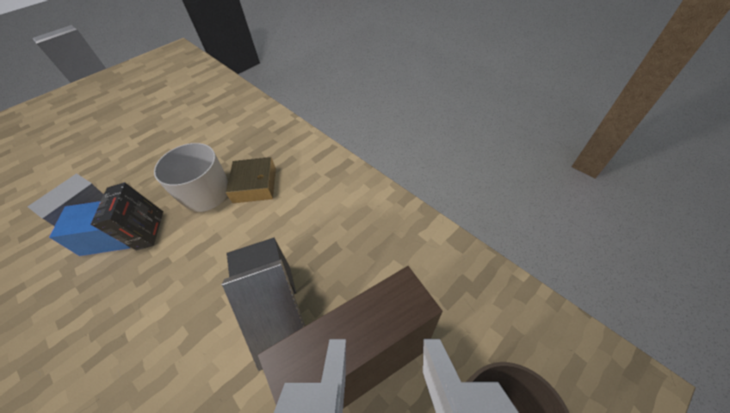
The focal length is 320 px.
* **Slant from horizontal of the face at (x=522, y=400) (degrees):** 86
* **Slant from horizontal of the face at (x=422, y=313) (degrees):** 0
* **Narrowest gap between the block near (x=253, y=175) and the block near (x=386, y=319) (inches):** 10
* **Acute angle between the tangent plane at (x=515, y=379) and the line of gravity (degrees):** 2
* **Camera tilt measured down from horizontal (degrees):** 53
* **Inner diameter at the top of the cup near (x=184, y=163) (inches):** 3
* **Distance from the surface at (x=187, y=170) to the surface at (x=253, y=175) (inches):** 5
